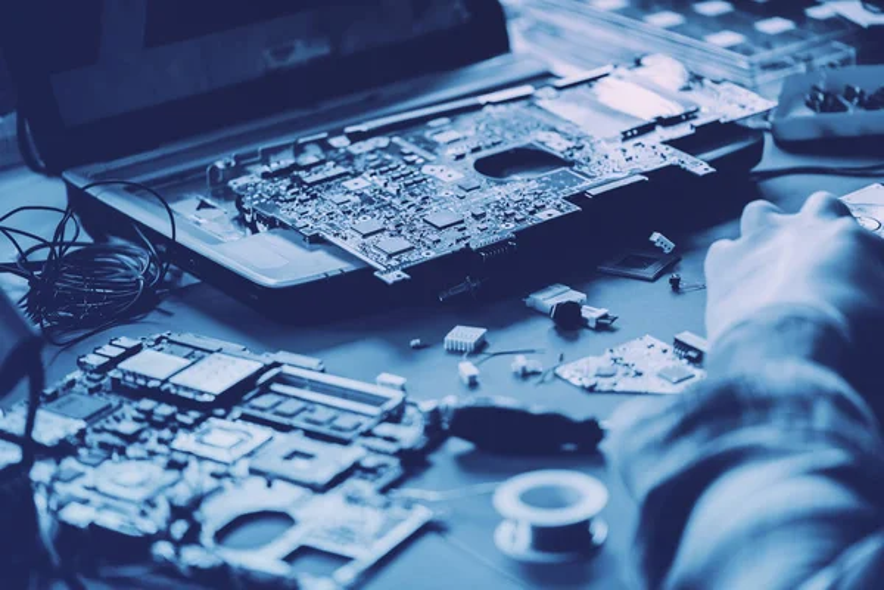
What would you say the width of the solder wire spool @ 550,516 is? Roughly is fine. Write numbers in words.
forty-three millimetres
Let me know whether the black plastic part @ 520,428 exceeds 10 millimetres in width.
yes
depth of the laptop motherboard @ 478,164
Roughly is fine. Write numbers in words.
nine hundred fifty-three millimetres
